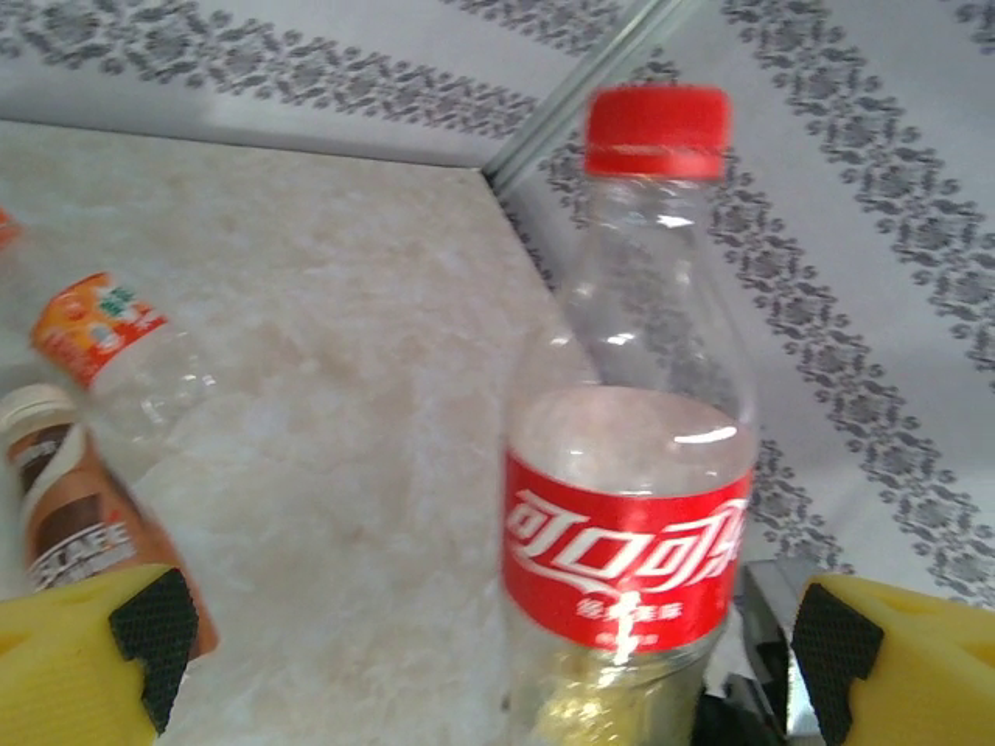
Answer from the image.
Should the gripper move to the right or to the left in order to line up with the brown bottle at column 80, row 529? Left
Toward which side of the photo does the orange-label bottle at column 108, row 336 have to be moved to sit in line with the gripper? Right
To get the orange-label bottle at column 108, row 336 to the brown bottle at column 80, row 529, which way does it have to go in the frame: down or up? Down
